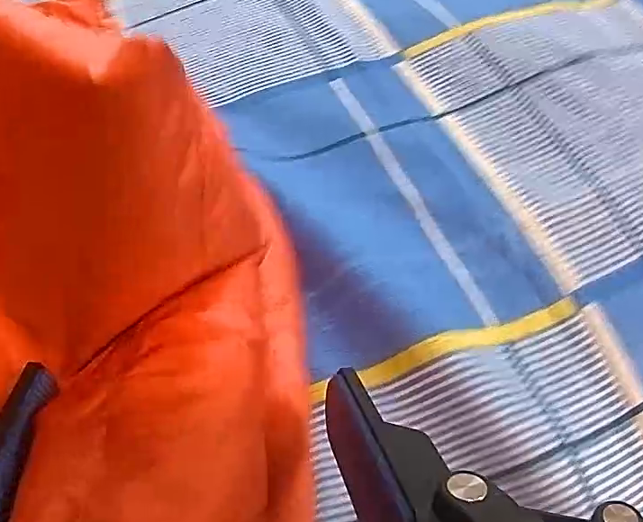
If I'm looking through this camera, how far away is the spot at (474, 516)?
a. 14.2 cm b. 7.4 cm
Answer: b.
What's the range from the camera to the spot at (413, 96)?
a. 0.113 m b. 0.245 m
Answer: b.
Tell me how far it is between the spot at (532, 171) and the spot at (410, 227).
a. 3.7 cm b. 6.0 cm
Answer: b.
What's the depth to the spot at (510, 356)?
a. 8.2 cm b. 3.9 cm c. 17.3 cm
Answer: c.
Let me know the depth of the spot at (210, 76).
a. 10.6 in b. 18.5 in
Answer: a.
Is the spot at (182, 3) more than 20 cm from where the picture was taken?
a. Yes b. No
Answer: a.
